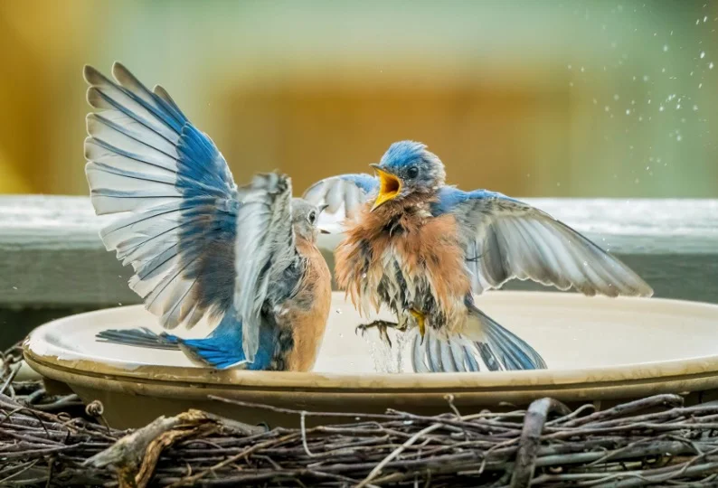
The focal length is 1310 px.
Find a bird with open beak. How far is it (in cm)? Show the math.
Position in the image: (453, 258)
Opposite edges: (304, 195), (648, 295)
Size in the image = √((648 - 304)² + (295 - 195)²) = 358 px
Real size ≈ 17.5 cm
Distance = focal length · real size / size in the image = 1310 · 17.5 / 358 = 64.0 cm
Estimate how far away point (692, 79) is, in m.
0.847
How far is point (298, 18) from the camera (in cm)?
85.7
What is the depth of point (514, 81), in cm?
83.5
